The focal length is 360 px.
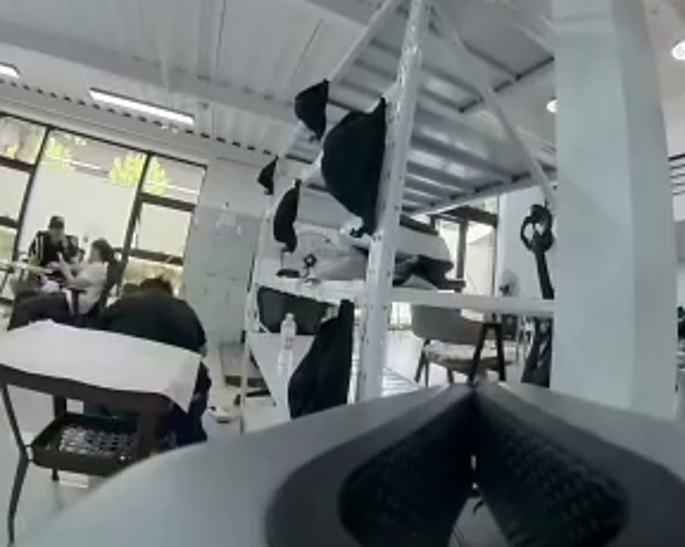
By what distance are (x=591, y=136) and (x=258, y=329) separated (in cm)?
251.0

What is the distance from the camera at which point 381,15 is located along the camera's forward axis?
964 mm

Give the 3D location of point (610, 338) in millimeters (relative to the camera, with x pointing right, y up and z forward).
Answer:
(531, -159, 605)

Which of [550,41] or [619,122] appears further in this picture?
[550,41]

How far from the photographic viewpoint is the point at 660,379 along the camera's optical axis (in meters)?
0.59

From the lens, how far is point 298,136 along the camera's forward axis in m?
2.15

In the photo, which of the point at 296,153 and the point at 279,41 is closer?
the point at 296,153

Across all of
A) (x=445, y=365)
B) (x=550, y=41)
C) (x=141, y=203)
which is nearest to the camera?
(x=550, y=41)

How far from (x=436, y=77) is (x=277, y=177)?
1471 millimetres

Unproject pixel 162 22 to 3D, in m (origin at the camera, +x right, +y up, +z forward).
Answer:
(-1.752, 2.074, 2.789)

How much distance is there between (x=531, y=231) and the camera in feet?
4.86

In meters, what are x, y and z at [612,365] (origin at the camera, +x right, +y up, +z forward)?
(0.527, -0.214, 0.595)

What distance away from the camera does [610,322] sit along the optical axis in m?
0.61

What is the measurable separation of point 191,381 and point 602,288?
1.29 m

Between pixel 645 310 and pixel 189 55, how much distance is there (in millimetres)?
4152

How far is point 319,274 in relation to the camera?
1029mm

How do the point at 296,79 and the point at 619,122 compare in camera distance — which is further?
the point at 296,79

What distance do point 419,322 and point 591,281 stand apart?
1156mm

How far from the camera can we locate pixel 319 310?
285.3cm

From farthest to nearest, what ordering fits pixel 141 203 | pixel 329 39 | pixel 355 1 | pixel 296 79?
pixel 141 203, pixel 296 79, pixel 329 39, pixel 355 1

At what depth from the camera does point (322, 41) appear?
2746 mm

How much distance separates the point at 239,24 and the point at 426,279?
295.0cm

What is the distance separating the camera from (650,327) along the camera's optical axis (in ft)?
1.89
